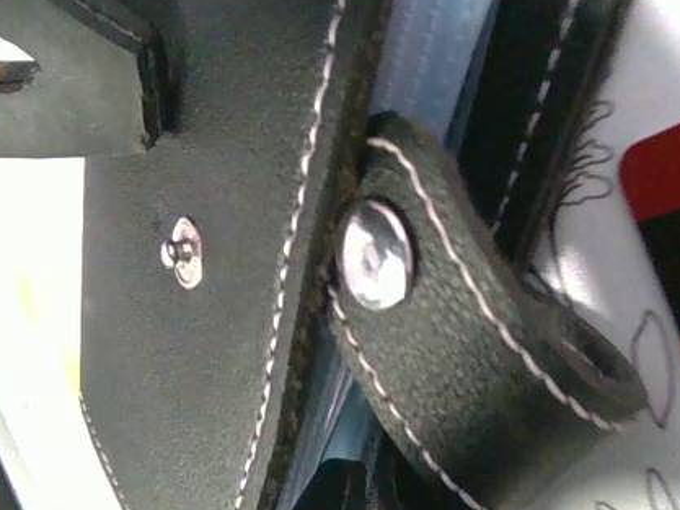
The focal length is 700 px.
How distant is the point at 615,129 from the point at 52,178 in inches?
6.59

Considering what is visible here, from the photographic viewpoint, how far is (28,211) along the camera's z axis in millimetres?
220

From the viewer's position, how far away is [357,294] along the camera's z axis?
0.067m

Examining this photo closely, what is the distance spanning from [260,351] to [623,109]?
0.045m

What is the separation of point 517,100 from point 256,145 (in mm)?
26

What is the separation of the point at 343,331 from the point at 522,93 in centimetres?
2.8

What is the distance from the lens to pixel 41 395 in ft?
0.887

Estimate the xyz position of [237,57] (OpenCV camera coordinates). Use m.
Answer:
(-0.010, -0.020, 0.071)

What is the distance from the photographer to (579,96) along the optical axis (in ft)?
0.201

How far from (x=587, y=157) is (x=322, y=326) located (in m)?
0.031

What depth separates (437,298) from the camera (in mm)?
60

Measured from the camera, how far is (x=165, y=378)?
0.100 metres

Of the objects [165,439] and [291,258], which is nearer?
[291,258]

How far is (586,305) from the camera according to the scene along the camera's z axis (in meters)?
0.069

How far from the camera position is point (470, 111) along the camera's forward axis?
0.068 meters

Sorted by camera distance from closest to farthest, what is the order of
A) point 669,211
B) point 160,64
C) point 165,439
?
1. point 669,211
2. point 160,64
3. point 165,439

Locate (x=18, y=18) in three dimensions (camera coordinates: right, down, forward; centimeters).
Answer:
(-3.6, -2.6, 7.9)

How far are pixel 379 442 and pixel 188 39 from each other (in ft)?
0.170

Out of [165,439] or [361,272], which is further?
[165,439]

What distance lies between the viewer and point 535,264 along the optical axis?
73mm

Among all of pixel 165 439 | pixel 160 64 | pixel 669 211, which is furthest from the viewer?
pixel 165 439

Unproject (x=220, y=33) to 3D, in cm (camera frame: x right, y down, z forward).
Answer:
(-1.2, -2.3, 7.3)

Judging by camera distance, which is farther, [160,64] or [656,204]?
[160,64]
